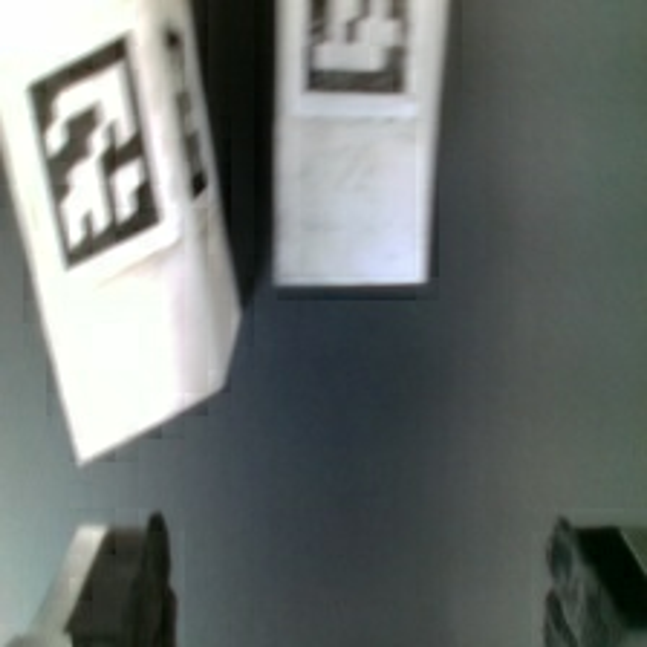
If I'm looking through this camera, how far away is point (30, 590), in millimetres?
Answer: 129 mm
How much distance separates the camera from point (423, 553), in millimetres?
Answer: 139 mm
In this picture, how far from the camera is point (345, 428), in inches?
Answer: 5.2 in
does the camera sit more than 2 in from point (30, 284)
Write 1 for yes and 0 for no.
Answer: 1
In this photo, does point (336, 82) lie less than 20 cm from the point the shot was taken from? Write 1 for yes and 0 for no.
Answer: 1
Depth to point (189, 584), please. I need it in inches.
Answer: 5.3 in
